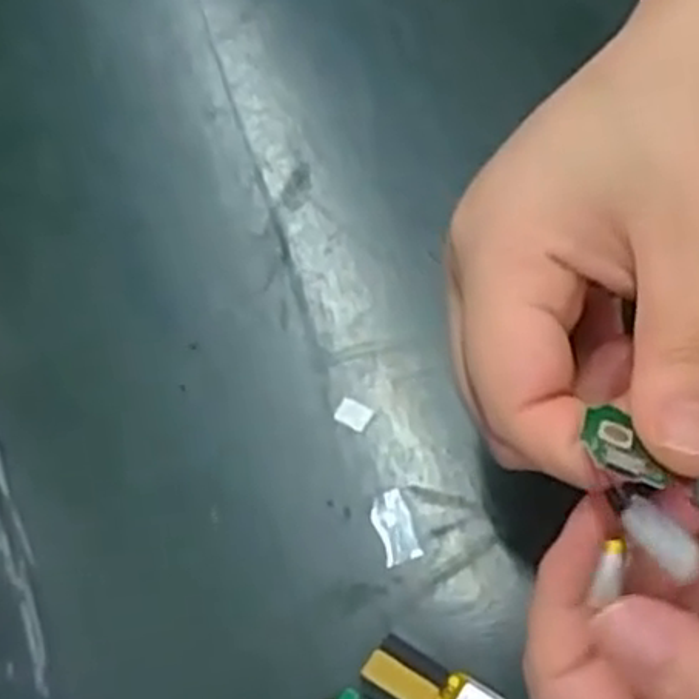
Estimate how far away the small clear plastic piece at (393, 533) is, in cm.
30.8
